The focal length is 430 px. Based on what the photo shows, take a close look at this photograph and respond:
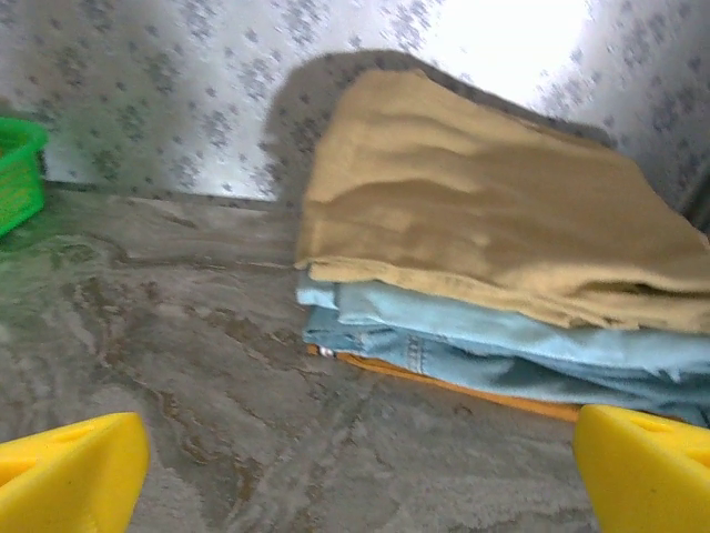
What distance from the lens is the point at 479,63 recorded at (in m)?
0.460

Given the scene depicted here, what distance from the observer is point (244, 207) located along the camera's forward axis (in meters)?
0.588

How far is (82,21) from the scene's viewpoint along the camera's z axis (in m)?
0.486

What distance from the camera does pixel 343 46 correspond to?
0.467 meters

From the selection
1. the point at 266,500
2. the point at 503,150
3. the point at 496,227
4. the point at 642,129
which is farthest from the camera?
the point at 642,129

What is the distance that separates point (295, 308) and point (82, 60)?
39.8cm

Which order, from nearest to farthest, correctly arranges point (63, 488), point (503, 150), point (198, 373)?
point (63, 488) → point (198, 373) → point (503, 150)

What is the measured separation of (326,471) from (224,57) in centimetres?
44.4

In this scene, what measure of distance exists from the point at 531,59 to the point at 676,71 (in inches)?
5.73

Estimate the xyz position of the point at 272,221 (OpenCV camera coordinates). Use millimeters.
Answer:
(-110, -59, 564)

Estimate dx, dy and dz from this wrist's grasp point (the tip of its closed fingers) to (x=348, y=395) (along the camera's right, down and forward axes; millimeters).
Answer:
(-8, 74, 274)

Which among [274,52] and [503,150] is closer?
[503,150]

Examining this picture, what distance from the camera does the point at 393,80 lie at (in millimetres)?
415

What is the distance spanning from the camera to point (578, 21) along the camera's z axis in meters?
0.425

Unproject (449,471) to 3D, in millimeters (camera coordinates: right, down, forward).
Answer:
(69, 152, 320)

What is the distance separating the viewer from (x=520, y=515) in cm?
29.7

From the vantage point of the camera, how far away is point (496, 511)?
0.299 m

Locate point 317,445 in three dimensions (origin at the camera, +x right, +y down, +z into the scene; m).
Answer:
(-0.030, 0.138, 0.332)

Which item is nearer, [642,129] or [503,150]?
[503,150]

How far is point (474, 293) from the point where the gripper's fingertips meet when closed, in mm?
226

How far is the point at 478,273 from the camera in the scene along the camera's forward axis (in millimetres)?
301

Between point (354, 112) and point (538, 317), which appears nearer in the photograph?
point (538, 317)

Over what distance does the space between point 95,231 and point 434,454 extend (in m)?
0.474

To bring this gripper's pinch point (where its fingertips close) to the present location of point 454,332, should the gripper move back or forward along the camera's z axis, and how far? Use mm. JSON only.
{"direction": "forward", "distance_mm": 225}

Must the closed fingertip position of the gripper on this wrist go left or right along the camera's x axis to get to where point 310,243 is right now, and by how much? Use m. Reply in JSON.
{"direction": "left", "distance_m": 0.037}

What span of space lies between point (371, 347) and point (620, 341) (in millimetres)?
189

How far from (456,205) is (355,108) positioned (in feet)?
0.427
